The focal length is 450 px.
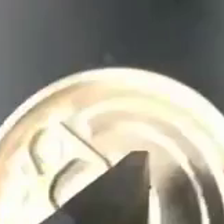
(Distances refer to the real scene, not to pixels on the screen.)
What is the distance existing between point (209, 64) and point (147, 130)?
4.8cm

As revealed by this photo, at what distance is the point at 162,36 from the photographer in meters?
0.173

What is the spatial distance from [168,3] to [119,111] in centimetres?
6.4

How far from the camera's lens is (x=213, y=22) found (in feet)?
0.542

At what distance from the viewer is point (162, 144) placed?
126 millimetres

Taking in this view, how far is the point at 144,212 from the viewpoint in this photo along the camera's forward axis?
9.3 cm

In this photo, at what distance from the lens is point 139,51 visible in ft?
0.576

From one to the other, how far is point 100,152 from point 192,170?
0.092 feet

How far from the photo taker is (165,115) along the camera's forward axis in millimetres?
127

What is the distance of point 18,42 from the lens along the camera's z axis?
0.202m

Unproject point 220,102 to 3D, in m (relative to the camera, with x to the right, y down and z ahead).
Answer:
(0.039, -0.003, 0.157)

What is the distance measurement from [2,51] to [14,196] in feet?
0.277

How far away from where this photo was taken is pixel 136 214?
85mm

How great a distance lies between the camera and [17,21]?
0.672 ft

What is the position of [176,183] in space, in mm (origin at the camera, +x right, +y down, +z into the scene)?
(18, 20, 123)

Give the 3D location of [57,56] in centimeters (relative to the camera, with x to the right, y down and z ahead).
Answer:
(-2.2, -2.4, 19.1)
